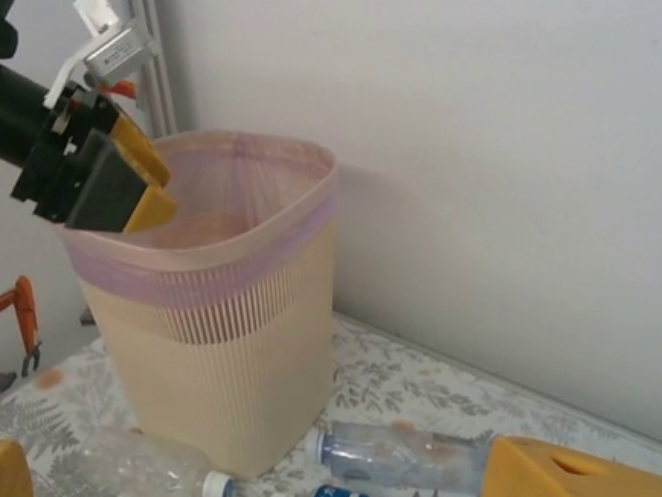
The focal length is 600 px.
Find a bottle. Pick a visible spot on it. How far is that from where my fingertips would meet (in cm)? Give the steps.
Where the fingertips would meet: pixel (257, 469), depth ≈ 9.4 cm
Bottle: pixel (385, 456), depth ≈ 61.9 cm
Forward = object depth − fingertip depth = 61.9 − 9.4 = 52.5 cm
Right of the fingertips ≈ 13.6 cm
Down from the fingertips ≈ 17.9 cm
Total distance = √(forward² + right² + down²) = √(52.5² + 13.6² + 17.9²) = 57.1 cm
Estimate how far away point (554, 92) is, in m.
0.587
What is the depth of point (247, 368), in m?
0.571
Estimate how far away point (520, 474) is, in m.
0.082
